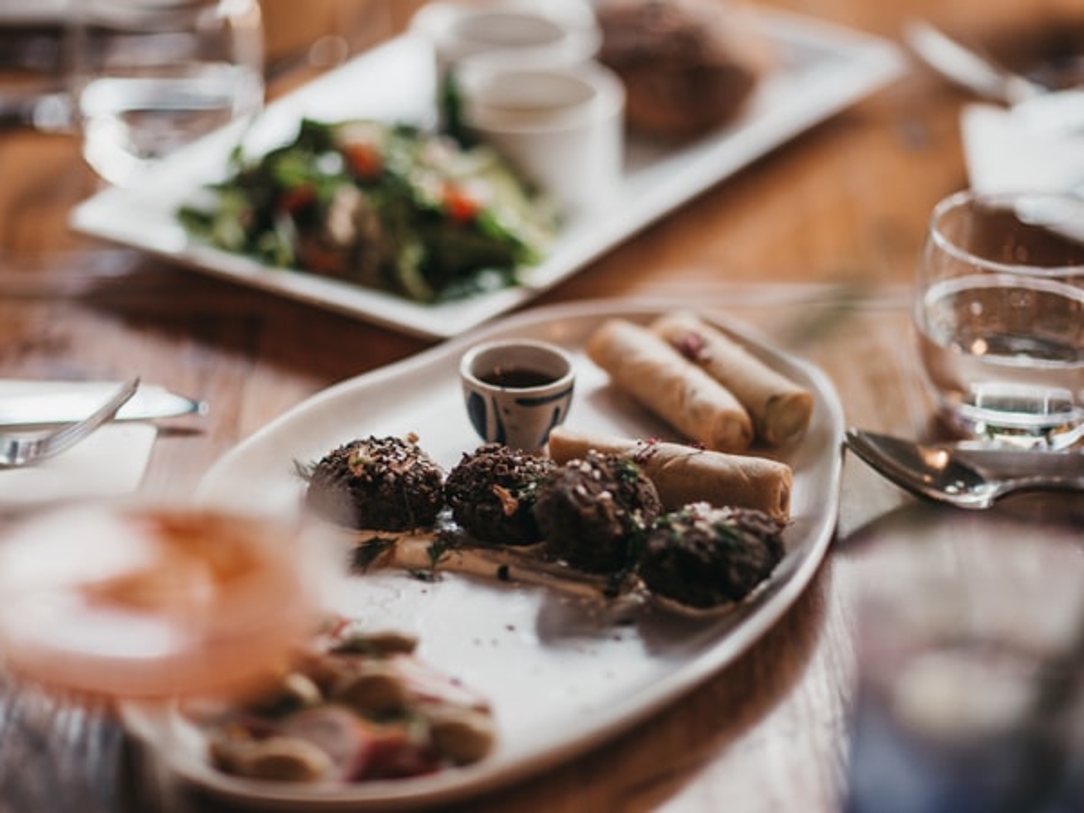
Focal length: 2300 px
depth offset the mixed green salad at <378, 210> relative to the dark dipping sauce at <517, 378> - 6.1in.
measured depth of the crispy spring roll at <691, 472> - 32.9in.
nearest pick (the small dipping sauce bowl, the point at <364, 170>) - The small dipping sauce bowl.
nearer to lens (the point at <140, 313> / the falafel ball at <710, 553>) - The falafel ball at <710, 553>.
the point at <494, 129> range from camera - 44.2in.
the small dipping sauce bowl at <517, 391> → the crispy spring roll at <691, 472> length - 3.1in.
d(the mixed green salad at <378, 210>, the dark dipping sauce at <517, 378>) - 7.3in.
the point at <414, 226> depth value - 41.4in.
